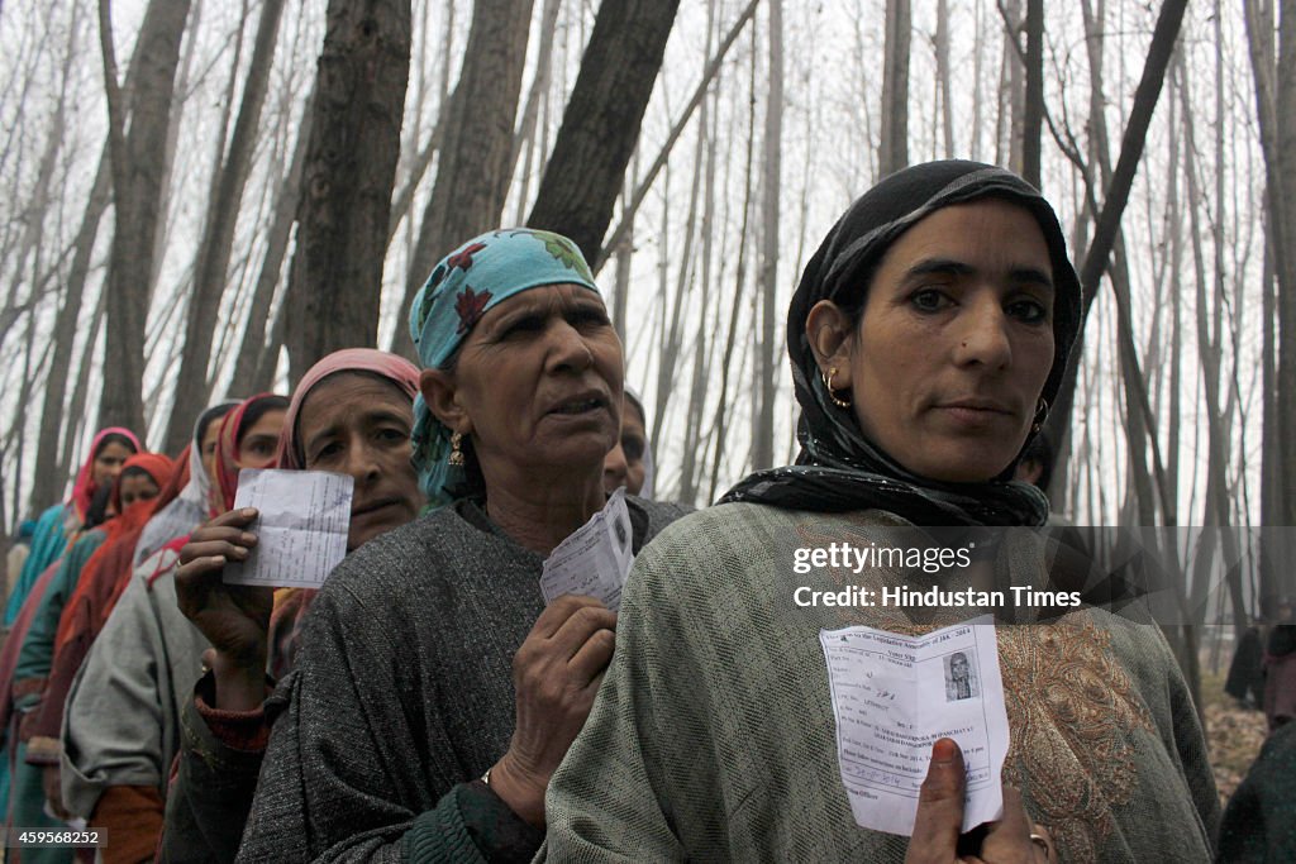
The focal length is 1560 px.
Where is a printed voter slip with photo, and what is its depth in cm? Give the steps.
Location: (915, 716)
Edges: (913, 636), (913, 830)
Span in the image = 830 - 636 = 194 px
Physical span ~ 12.0 cm
Depth = focal length * physical span / span in the image = 1560 * 12.0 / 194 = 96.5 cm
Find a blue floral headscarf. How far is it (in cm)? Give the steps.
Location: (465, 309)
Edges: (420, 485), (522, 228)
Span in the image = sqrt((522 - 420)**2 + (485 - 228)**2) = 277 px
Physical span ~ 26.4 cm
Depth = focal length * physical span / span in the image = 1560 * 26.4 / 277 = 148.7 cm
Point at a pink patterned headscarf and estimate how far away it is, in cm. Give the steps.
Location: (336, 367)
Edges: (279, 434), (394, 354)
Span in the image = sqrt((394 - 279)**2 + (434 - 354)**2) = 140 px
Physical span ~ 15.7 cm
Depth = focal length * physical span / span in the image = 1560 * 15.7 / 140 = 174.9 cm
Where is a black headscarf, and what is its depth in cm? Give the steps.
Location: (834, 428)
Edges: (861, 507), (957, 161)
Span in the image = sqrt((957 - 861)**2 + (507 - 161)**2) = 359 px
Physical span ~ 26.5 cm
Depth = focal length * physical span / span in the image = 1560 * 26.5 / 359 = 115.2 cm
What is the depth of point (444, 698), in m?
1.310
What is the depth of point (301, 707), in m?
1.276
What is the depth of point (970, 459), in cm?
110.4
